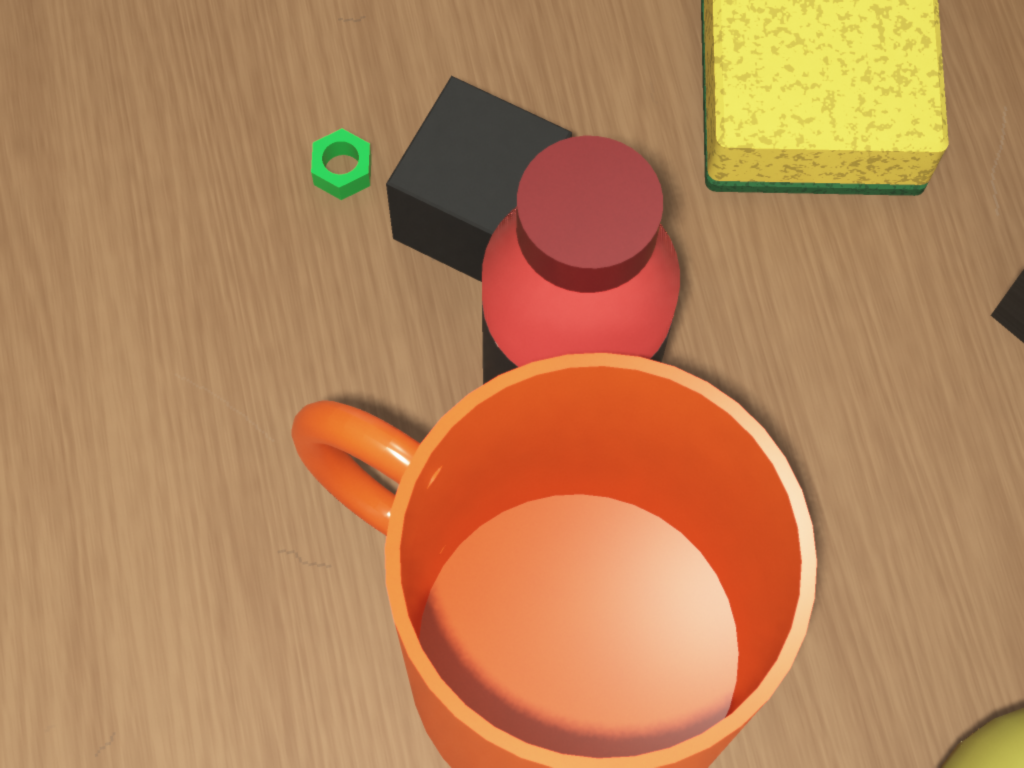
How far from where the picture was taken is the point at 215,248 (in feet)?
1.617

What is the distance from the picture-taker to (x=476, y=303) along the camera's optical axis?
48.8 cm

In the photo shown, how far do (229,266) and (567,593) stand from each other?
13.2 centimetres

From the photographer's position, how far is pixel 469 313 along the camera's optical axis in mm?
487

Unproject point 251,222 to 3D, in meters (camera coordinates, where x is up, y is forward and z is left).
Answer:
(0.045, 0.496, 0.073)

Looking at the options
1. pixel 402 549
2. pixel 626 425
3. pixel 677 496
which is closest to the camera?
pixel 402 549

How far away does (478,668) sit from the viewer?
1.476 feet

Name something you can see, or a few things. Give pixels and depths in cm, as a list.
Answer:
- nut [338,148]: 49.9 cm
- mug [582,562]: 46.0 cm

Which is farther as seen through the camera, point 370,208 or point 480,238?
point 370,208

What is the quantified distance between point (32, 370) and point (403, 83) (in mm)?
133

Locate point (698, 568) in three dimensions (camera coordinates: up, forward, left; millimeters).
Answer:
(-48, 459, -49)

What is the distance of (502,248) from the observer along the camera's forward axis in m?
0.385

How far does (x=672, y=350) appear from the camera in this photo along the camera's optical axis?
0.484 metres

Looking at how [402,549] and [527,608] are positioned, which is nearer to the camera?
[402,549]

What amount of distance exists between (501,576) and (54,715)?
4.70 inches

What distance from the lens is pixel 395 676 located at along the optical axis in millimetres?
453

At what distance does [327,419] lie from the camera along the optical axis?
38.7 centimetres

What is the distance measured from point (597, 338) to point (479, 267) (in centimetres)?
10.5
